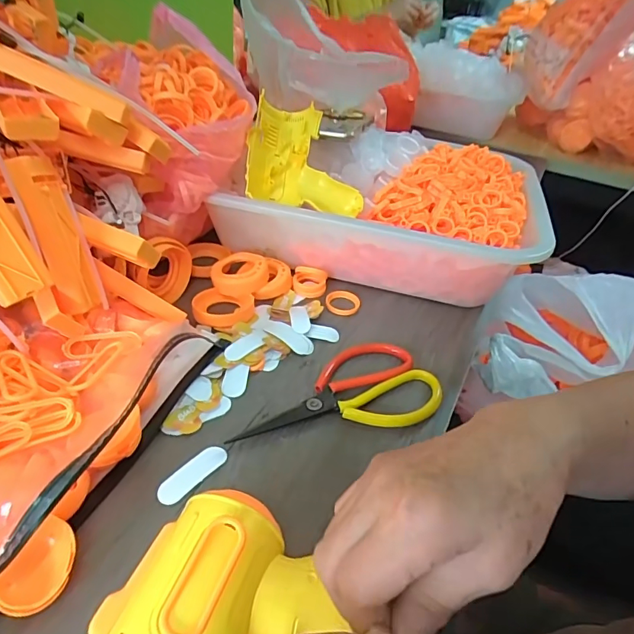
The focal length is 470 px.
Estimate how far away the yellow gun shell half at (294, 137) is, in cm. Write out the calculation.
Opposite edges: (261, 93), (356, 217)
True size ≈ 16.9 cm
Size in the image = √((356 - 261)² + (217 - 93)²) = 156 px
Depth = focal length · true size / size in the image = 470 · 16.9 / 156 = 50.9 cm
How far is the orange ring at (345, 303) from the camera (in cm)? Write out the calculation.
Opposite edges: (324, 303), (360, 303)
True size ≈ 3.7 cm
Size in the image = 360 - 324 = 36 px
Depth = focal length · true size / size in the image = 470 · 3.7 / 36 = 48.3 cm
